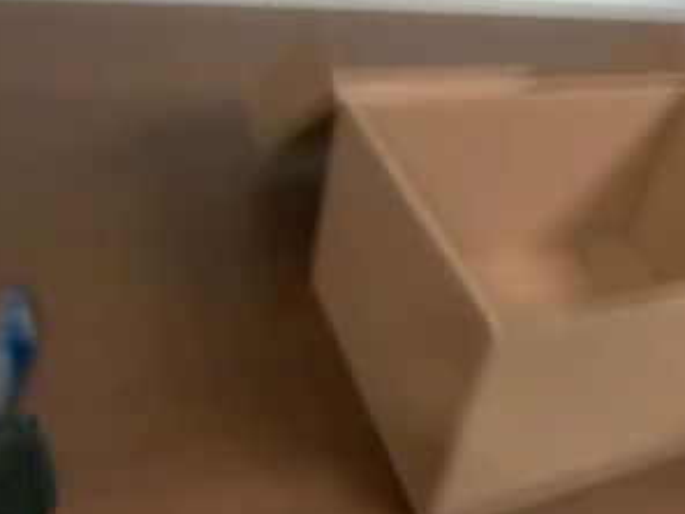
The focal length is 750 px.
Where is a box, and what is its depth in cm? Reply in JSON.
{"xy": [602, 274], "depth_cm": 39.8}
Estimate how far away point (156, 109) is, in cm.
44.5
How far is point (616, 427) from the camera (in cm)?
27.3
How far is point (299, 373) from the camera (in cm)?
30.6
